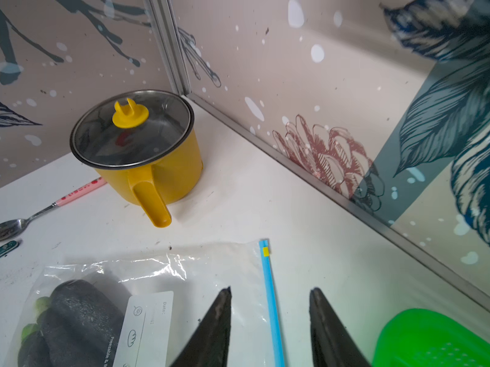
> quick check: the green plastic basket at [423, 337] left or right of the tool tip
Right, no doubt.
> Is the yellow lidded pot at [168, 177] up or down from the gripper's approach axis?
In the tool frame, the vertical direction toward the yellow lidded pot at [168, 177] is down.
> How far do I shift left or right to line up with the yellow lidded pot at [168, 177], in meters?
Probably 0.162 meters to the left.
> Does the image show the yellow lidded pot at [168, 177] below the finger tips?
No.
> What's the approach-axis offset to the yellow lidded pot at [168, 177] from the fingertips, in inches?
Roughly 9.0 inches.
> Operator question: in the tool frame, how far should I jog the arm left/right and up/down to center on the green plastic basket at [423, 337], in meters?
You'd move 0.167 meters to the right and 0.155 meters down.
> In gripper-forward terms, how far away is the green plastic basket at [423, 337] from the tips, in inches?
About 2.7 inches along the axis.
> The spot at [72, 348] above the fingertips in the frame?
No.
